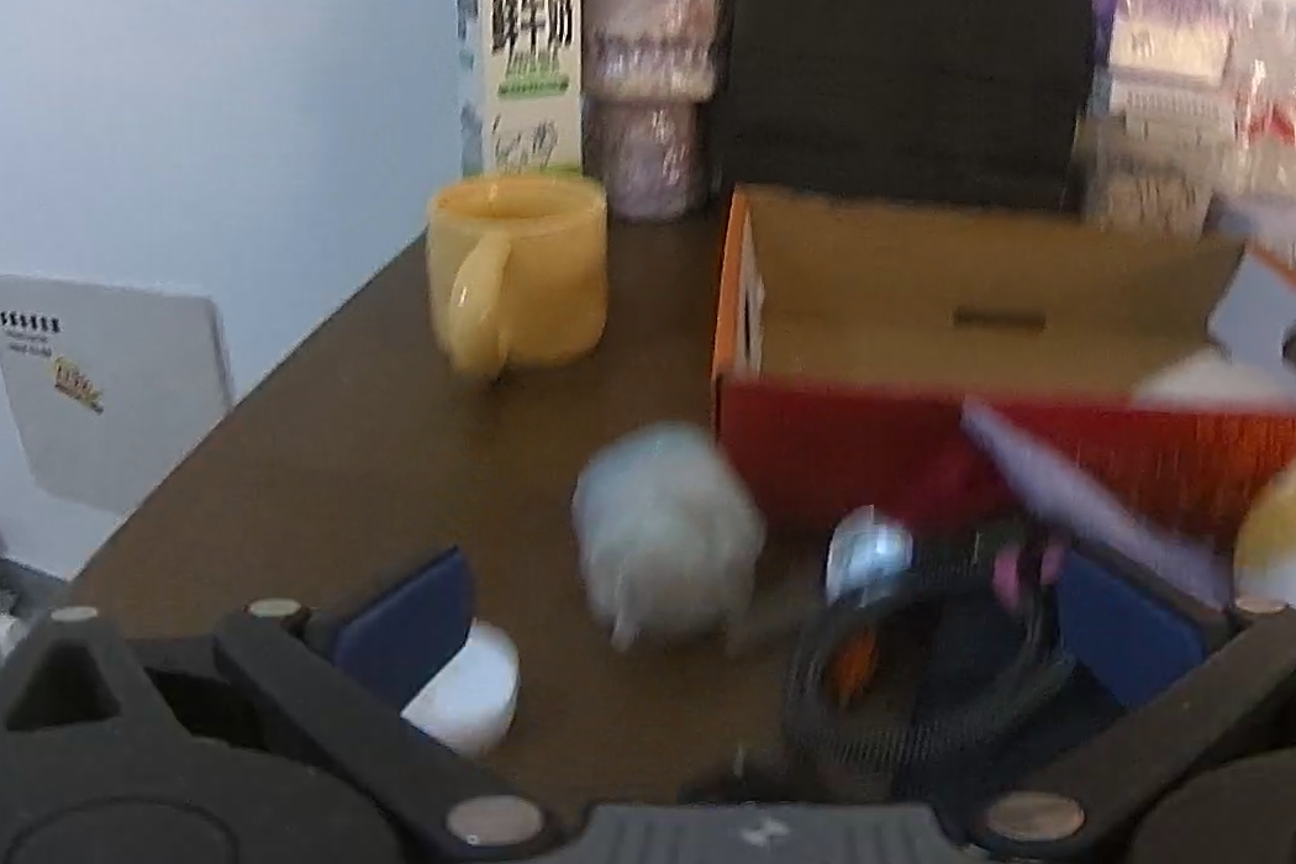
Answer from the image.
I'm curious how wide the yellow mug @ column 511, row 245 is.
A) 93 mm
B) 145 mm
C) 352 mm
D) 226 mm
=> A) 93 mm
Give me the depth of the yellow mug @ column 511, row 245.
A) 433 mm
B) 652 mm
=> A) 433 mm
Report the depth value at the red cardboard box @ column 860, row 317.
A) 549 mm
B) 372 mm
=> A) 549 mm
